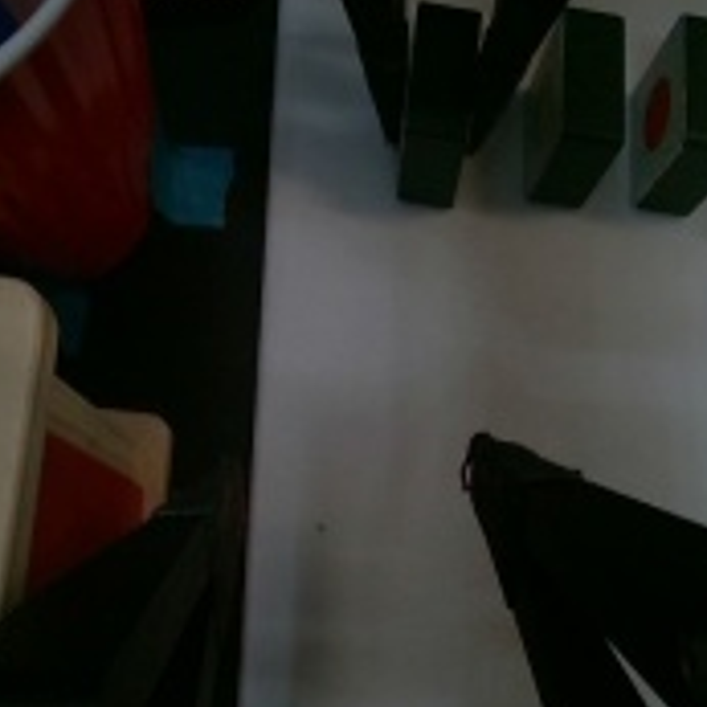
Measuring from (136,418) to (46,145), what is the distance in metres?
0.078

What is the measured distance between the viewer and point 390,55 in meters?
0.182

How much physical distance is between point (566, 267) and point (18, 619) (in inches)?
7.38

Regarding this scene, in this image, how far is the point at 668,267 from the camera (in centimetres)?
21.9

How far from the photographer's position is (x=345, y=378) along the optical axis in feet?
0.690

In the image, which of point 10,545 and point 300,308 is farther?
point 300,308

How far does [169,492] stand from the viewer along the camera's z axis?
201 millimetres

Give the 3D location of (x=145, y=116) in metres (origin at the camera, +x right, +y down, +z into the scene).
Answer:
(-0.061, -0.051, 0.183)

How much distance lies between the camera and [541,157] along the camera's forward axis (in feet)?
0.688

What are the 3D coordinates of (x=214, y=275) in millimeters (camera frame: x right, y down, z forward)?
(-48, -20, 217)

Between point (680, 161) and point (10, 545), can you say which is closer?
point (10, 545)

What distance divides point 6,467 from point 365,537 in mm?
117

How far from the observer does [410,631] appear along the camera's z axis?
7.58 inches

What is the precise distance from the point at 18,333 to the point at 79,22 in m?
0.051

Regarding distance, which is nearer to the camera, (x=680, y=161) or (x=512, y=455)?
(x=512, y=455)

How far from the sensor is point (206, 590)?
11.6 cm

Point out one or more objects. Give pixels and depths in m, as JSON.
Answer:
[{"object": "blocks", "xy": [684, 112], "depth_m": 0.195}]

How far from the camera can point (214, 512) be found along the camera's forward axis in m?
0.118
